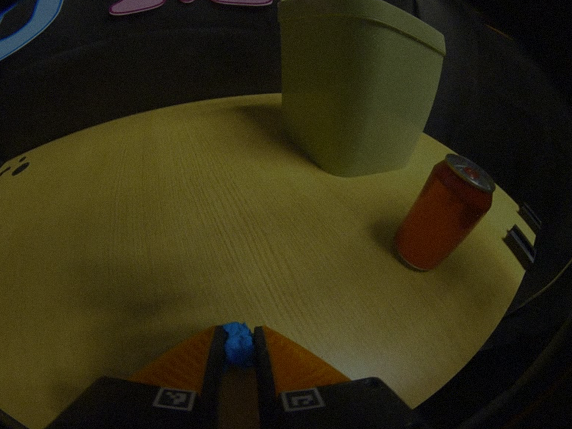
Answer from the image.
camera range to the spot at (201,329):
145 millimeters
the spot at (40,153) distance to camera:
316 millimeters
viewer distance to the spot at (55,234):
177 millimeters
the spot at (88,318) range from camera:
125 millimeters
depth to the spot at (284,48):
281 millimeters
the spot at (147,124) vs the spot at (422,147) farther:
the spot at (422,147)
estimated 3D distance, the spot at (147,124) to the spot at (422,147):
620 millimeters
